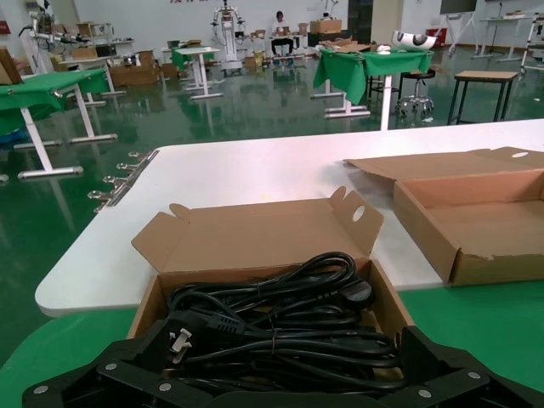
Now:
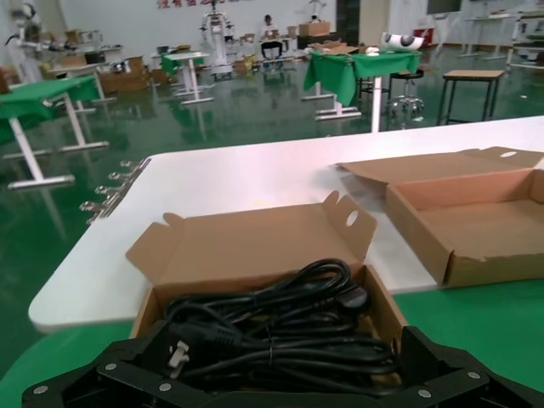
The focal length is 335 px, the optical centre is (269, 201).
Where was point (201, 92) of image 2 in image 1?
[211, 87]
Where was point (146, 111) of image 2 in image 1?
[155, 105]
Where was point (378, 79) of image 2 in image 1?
[389, 78]
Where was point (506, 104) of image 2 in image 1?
[518, 107]
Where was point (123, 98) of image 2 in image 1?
[133, 91]
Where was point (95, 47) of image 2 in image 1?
[107, 39]
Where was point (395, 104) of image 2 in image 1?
[405, 103]
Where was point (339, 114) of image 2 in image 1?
[348, 112]
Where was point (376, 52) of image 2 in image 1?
[388, 50]
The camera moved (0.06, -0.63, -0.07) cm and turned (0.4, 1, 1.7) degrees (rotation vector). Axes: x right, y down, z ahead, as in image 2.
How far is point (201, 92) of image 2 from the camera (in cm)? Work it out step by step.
Same point in image 1: (211, 87)
Lens distortion: small
Without the rotation = (211, 87) rotated by (-0.4, -1, -1.7) degrees = (202, 91)
Disparity in x = 202 - 201 = 1 px, too small to triangulate
Depth by eye ≈ 549.7 cm
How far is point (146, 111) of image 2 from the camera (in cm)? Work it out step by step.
Same point in image 1: (155, 105)
Lens distortion: small
Without the rotation = (155, 105) rotated by (-0.4, -1, -1.7) degrees = (146, 110)
Disparity in y = 110 - 111 = -1 px, too small to triangulate
Depth by eye ≈ 473.9 cm
